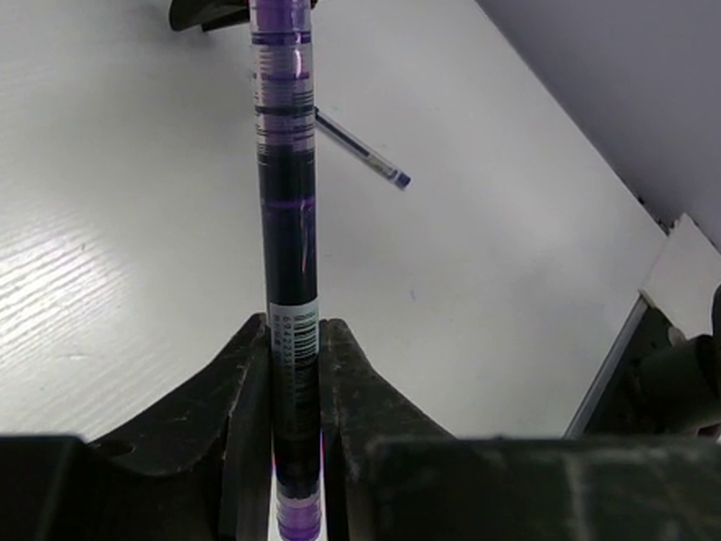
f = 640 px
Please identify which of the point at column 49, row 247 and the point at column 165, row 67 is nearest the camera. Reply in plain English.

The point at column 49, row 247 is closer.

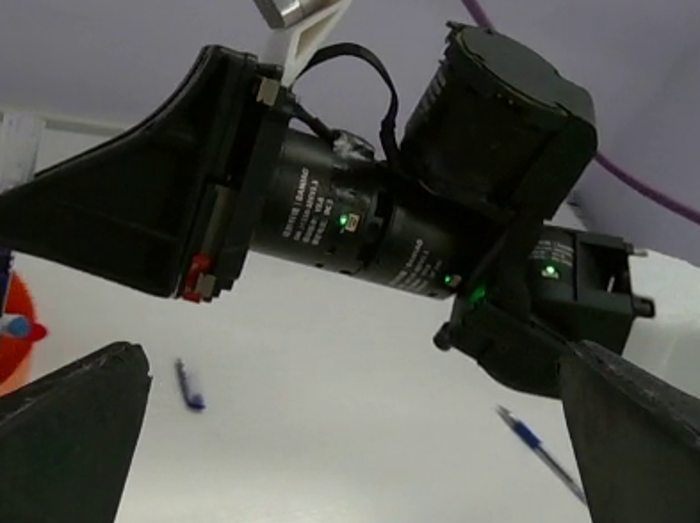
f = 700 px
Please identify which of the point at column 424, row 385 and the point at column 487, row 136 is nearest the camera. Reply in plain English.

The point at column 487, row 136 is closer.

